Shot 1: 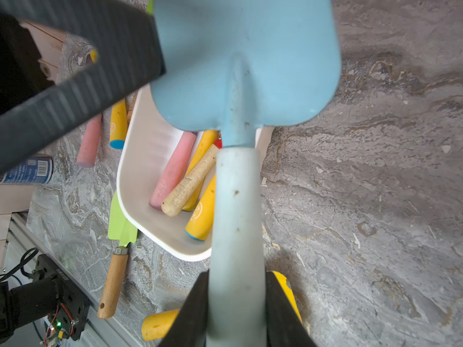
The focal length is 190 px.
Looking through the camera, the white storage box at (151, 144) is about 25.2 cm away.
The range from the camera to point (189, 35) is 7.7 cm.
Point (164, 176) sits 24.5 cm from the camera.
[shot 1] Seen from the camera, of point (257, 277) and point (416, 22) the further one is point (416, 22).
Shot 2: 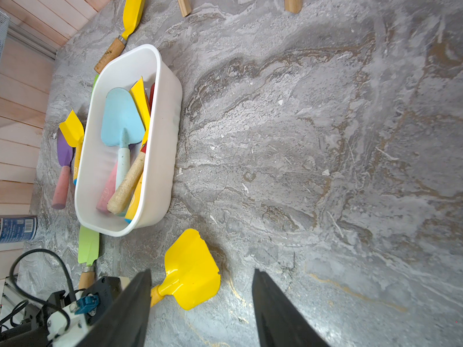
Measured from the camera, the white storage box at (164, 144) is 24.7 cm away.
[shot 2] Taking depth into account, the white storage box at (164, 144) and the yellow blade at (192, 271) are 15.3 cm apart.
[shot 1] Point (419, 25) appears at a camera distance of 16.3 cm.
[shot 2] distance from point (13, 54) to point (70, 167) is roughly 48.4 cm
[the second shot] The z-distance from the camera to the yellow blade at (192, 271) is 23.6 cm.
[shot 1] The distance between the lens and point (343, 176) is 18.4 cm.
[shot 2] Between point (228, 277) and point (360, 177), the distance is 16.2 cm.
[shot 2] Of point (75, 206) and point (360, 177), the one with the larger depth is point (75, 206).
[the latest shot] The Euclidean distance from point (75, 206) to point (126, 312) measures 29.1 cm.
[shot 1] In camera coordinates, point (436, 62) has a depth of 15.6 cm.
